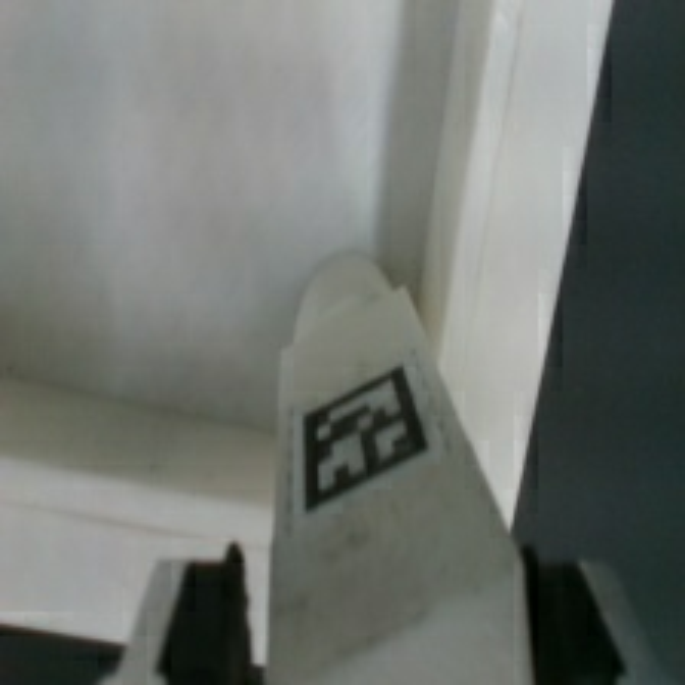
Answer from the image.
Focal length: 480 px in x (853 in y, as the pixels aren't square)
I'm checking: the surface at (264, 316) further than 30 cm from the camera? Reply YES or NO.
NO

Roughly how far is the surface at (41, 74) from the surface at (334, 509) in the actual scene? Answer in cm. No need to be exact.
11 cm

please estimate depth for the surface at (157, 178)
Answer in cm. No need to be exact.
13 cm

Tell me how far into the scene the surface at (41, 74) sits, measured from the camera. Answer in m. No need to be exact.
0.12 m

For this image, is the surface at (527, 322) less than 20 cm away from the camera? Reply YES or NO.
YES

